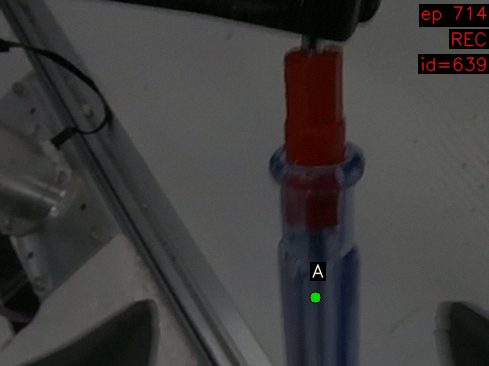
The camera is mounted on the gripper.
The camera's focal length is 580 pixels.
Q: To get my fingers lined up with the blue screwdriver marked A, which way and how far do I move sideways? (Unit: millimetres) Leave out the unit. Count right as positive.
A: +4
